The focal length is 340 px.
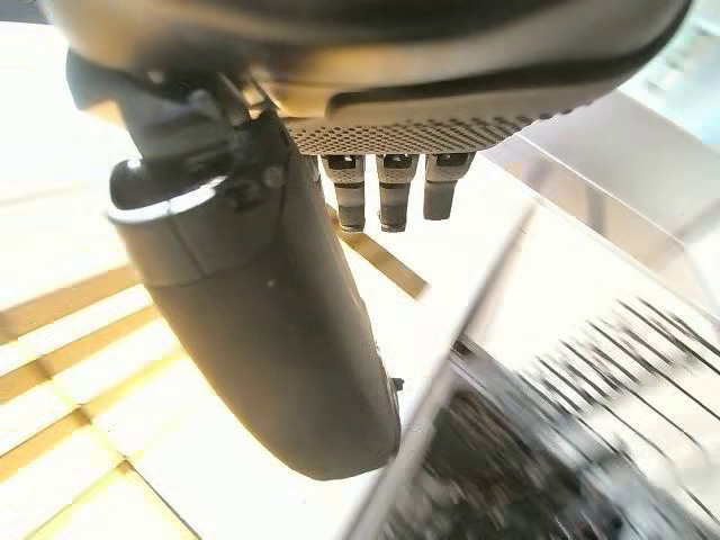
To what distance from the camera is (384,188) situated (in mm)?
165

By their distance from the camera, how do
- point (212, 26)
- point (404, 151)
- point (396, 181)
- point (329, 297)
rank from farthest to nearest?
point (396, 181) > point (404, 151) > point (329, 297) > point (212, 26)

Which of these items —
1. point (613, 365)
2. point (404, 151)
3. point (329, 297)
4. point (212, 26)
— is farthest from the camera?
point (613, 365)

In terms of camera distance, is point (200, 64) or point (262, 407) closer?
point (200, 64)

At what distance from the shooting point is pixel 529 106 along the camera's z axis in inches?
2.39

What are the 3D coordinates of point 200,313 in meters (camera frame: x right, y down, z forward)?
(-0.026, 0.005, 0.057)

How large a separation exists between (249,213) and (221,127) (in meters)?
0.012

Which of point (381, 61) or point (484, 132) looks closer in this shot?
point (381, 61)

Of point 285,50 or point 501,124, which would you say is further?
point 501,124

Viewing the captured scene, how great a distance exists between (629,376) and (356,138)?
55.0 centimetres

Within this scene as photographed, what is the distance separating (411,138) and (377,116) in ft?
0.058

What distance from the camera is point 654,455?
45.0cm

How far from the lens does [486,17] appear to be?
43mm

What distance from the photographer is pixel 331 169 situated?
0.134 metres

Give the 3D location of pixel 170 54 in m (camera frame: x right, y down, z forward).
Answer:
(-0.024, -0.029, 0.044)

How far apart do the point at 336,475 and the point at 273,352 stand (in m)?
0.050

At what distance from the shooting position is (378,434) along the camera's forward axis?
0.089m

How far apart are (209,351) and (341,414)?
3.3cm

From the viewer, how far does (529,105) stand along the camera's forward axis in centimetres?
6.1

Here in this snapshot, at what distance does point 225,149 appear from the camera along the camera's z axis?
0.049 meters

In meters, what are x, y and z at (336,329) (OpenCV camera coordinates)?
(-0.004, 0.009, 0.067)

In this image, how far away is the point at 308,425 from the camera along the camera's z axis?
7.6 centimetres
